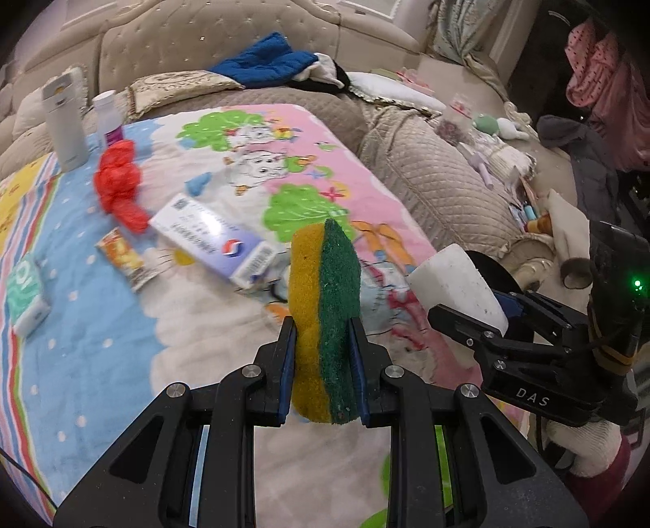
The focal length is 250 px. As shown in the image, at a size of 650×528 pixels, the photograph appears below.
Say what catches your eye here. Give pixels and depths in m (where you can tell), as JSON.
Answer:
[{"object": "white flask", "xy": [65, 121]}, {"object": "blue garment", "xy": [263, 61], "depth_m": 0.943}, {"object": "red plastic bag", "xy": [119, 187], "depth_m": 0.183}, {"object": "small bottle", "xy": [108, 117]}, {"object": "snack wrapper", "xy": [121, 260], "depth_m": 0.167}, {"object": "cartoon blanket", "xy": [100, 345]}]

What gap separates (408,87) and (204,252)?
5.281 ft

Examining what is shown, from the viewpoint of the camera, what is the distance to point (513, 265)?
2.027 ft

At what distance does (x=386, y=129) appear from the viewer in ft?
3.370

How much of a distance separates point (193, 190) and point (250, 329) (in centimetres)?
16.6

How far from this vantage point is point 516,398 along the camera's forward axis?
0.083 meters

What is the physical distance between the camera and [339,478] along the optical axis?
119 millimetres

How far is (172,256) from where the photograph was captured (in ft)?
0.639

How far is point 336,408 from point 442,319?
3.79 inches

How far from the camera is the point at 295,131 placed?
37.7 centimetres

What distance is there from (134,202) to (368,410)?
0.286 metres

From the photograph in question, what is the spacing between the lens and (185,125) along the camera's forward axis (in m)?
0.337

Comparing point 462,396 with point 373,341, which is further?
point 373,341

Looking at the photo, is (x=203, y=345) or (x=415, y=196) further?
(x=415, y=196)

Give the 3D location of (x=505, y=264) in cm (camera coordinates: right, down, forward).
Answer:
(58.7, -0.2, 63.9)

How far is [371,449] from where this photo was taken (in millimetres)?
134

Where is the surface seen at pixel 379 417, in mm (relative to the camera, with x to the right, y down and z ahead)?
(17, 45, 63)

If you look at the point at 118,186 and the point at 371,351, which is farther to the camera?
the point at 118,186
